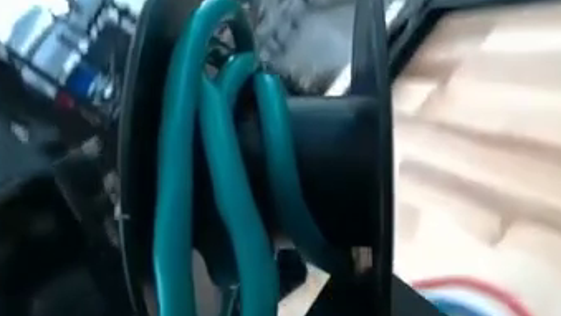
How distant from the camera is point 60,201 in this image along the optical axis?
0.206m

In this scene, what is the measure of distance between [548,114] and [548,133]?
0.020 meters

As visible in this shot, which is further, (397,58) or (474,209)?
(397,58)

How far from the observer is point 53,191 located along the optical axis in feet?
0.669

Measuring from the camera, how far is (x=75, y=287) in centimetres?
20.9

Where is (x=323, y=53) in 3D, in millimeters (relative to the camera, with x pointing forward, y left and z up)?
(3861, -314, 736)

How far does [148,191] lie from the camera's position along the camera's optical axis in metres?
0.087

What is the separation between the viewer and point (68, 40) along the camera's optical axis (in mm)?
4423

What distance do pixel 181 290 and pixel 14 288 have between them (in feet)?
0.489

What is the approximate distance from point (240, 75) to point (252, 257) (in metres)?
0.034

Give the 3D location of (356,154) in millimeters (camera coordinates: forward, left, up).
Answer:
(97, -14, 1)

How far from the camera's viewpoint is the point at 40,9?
14.402ft

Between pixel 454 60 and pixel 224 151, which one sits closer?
pixel 224 151

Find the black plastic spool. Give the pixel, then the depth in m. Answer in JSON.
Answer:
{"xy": [262, 186], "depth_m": 0.096}

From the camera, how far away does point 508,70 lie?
0.484 m

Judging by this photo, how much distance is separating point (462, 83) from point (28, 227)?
0.445 m

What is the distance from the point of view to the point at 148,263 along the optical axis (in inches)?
3.46

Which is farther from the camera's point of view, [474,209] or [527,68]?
[527,68]
